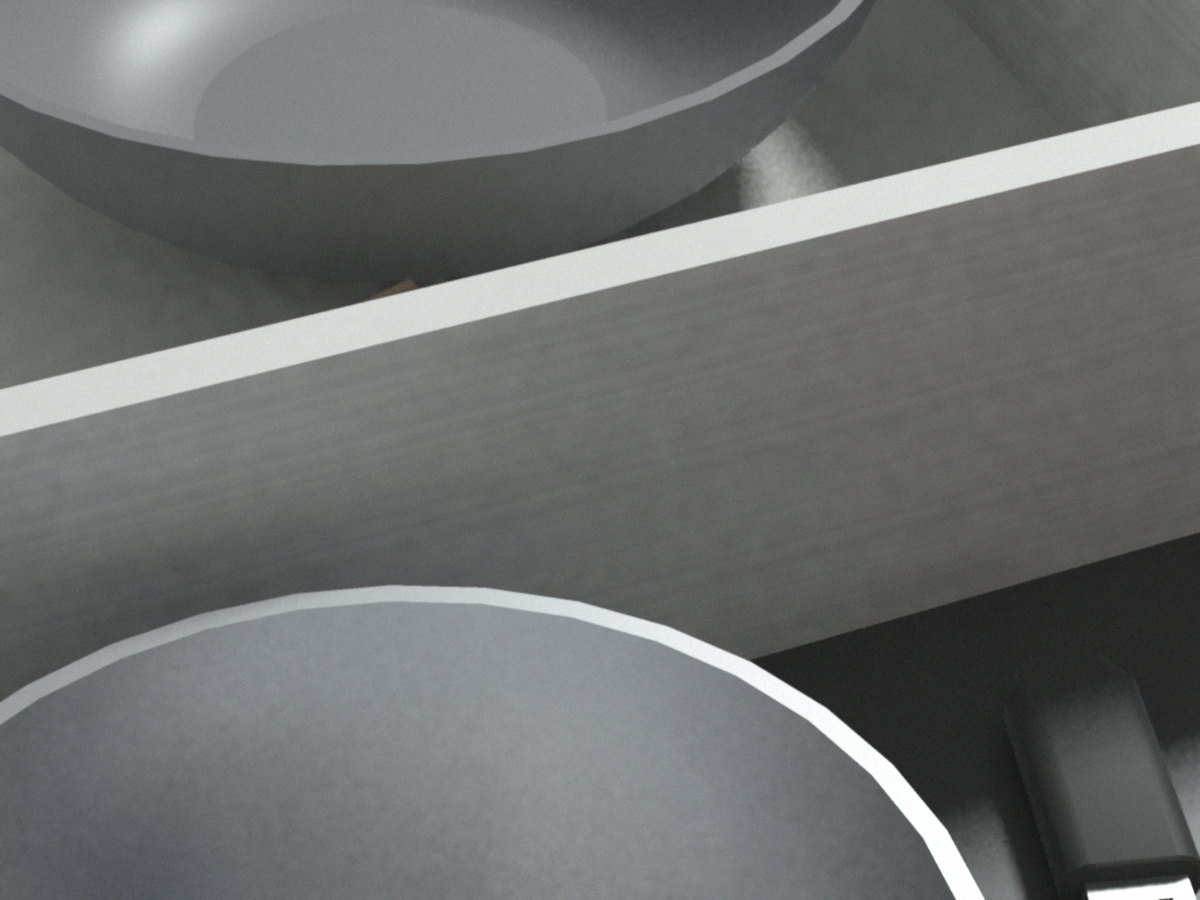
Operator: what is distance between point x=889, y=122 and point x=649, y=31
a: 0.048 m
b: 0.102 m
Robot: a: 0.048 m
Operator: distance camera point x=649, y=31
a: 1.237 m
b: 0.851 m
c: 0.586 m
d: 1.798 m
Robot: c: 0.586 m
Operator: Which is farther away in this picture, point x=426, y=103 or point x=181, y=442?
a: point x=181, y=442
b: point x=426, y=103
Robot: b: point x=426, y=103
